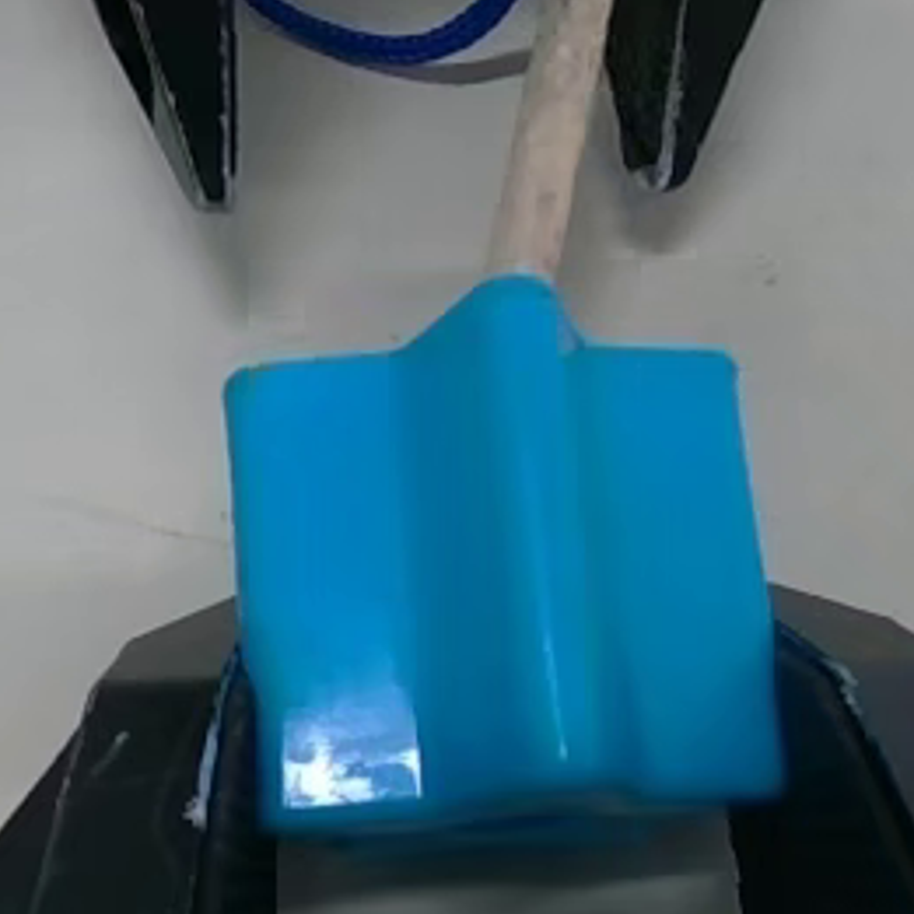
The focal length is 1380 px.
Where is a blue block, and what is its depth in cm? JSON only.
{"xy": [506, 611], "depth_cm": 7.4}
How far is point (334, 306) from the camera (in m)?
0.118
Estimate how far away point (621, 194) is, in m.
0.119
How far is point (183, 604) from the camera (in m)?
0.106
